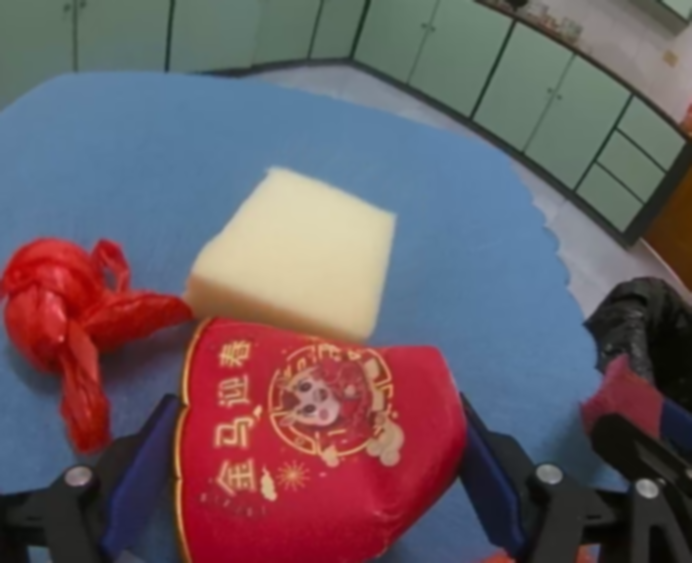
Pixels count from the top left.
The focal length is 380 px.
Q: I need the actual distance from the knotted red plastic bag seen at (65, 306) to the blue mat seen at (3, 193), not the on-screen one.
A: 156mm.
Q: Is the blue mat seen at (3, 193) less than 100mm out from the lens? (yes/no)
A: No.
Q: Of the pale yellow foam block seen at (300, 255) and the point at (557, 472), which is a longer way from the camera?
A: The pale yellow foam block seen at (300, 255).
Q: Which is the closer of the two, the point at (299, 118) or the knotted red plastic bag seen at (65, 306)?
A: The knotted red plastic bag seen at (65, 306).
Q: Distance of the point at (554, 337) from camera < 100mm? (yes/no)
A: No.
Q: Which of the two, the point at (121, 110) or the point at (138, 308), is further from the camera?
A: The point at (121, 110).
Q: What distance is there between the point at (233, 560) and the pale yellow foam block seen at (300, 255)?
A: 116mm.
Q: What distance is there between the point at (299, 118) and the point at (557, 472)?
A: 330mm.
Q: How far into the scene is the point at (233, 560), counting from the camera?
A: 75mm.
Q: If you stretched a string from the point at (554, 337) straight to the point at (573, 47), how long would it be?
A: 1939mm.
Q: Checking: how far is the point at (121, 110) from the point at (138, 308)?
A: 253mm.
